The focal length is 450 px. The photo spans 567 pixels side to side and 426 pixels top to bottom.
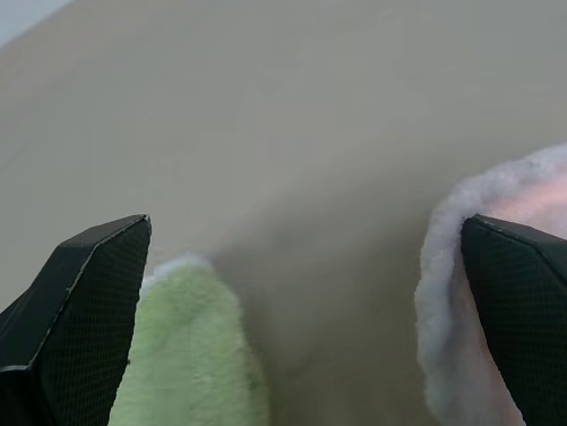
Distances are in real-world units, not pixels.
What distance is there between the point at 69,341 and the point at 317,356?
0.313ft

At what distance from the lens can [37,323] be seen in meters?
0.060

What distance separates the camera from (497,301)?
0.088m

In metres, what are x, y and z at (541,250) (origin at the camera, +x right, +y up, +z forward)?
(0.043, -0.006, 0.077)

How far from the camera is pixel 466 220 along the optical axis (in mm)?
101

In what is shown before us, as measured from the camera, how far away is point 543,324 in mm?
74

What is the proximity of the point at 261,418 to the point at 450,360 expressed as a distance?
2.51 inches

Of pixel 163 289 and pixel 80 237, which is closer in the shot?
pixel 80 237

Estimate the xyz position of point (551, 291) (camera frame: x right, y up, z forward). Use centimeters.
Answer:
(4.2, -1.2, 7.3)

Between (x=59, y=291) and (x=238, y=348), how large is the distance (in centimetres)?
8.5

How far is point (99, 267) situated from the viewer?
7.4 cm

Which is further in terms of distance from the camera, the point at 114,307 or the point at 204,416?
the point at 204,416

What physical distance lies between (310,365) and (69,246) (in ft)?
0.305

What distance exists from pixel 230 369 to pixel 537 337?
8.4 cm

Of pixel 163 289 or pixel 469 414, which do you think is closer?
pixel 469 414

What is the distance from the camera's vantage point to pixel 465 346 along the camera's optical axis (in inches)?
3.85

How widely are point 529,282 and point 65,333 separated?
74mm

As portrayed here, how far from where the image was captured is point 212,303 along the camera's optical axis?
14.0 centimetres

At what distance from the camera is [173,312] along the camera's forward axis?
0.445ft

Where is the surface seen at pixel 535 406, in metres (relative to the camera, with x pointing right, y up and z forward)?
(0.042, -0.032, 0.077)

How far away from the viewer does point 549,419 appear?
0.074 meters
